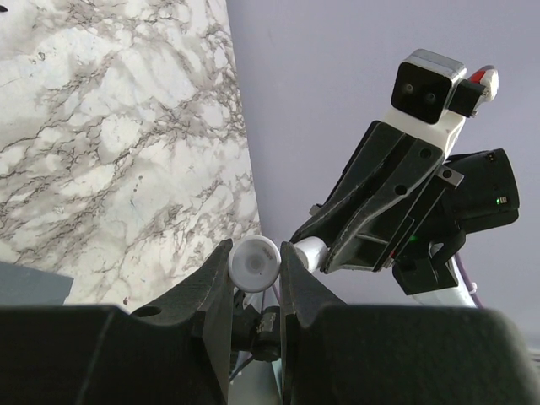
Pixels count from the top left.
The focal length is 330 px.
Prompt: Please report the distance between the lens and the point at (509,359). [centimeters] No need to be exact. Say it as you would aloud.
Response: Three centimetres

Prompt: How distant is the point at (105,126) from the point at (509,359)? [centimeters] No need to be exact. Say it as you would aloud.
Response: Forty-two centimetres

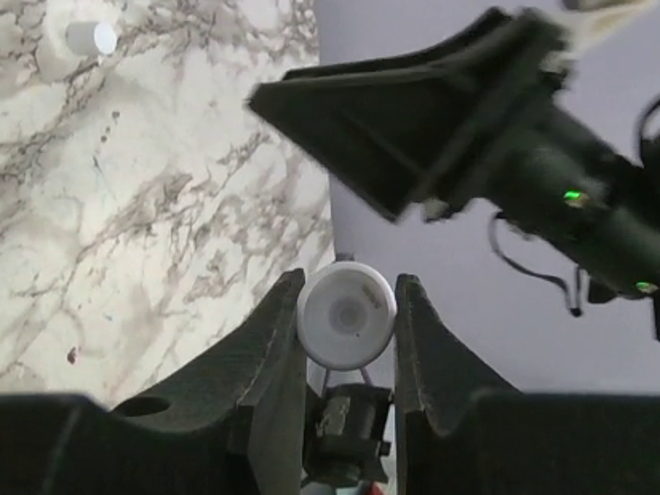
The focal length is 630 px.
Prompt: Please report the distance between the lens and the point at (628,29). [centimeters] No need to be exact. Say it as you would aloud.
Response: Sixty-four centimetres

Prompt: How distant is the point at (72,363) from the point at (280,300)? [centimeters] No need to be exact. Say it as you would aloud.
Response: Thirty-three centimetres

